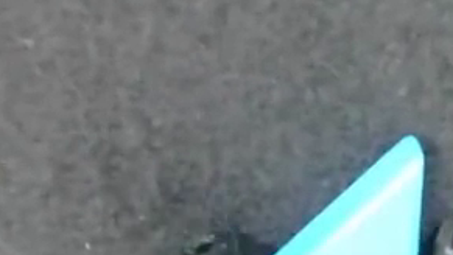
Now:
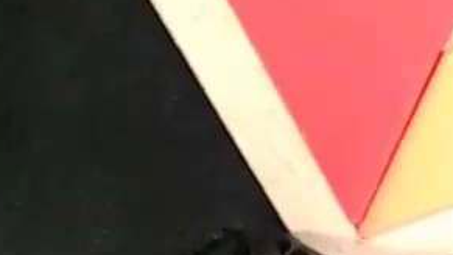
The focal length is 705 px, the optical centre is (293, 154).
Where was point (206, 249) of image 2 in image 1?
on the gripper
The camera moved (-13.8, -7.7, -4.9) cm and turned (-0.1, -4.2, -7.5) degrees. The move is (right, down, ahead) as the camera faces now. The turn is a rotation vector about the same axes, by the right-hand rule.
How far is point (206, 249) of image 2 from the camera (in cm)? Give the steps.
Match in image 1: it moves with the camera, so can't triangulate
Estimated depth ≈ 12.1 cm
